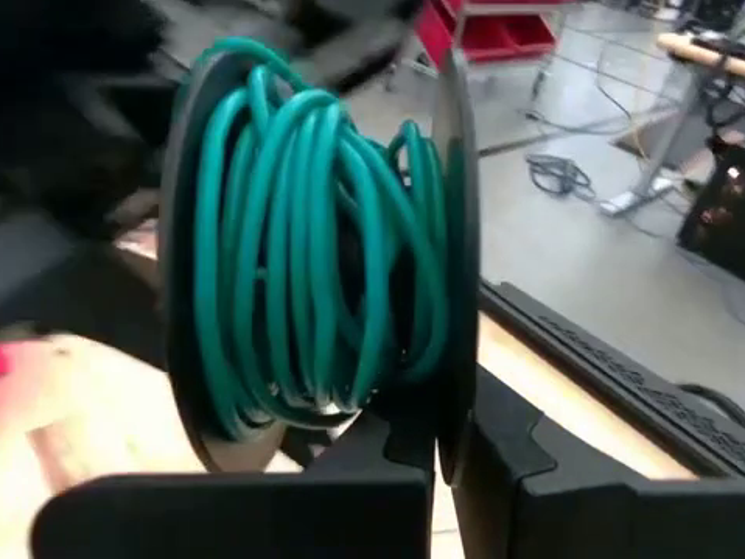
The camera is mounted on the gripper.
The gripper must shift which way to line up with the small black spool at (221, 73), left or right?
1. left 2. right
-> 1
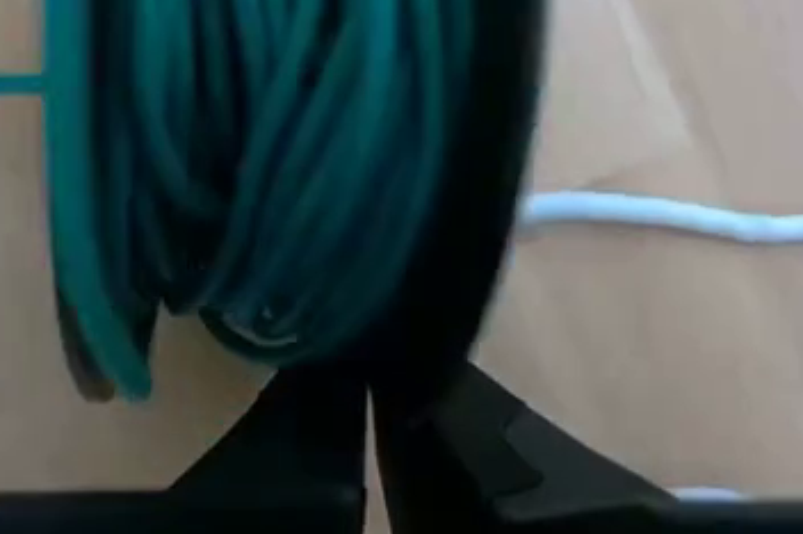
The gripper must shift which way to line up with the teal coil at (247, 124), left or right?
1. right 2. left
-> 2
